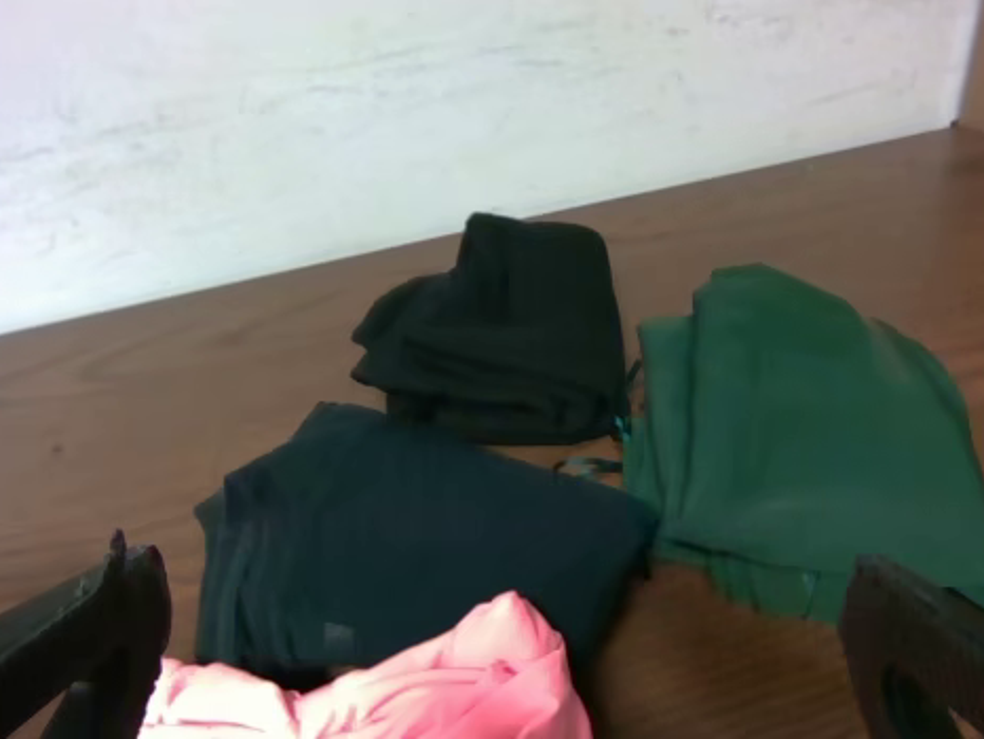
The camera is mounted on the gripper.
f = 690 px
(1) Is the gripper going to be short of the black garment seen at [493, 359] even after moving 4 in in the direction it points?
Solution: Yes.
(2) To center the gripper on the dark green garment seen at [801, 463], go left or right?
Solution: Confirmed: right.
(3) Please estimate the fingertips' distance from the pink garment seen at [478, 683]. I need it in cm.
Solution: About 12.9 cm straight-line.
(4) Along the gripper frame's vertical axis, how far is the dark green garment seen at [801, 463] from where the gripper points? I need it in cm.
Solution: It's 7.5 cm down.
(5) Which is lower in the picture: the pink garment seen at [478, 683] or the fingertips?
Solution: In the picture, the pink garment seen at [478, 683] appears lower than the fingertips.
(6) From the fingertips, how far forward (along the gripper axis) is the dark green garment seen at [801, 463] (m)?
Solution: Roughly 0.151 m ahead of the tips.
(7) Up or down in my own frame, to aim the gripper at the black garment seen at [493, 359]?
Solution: The gripper should go down.
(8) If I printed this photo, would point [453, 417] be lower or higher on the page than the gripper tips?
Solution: Point [453, 417] is higher in the photo.
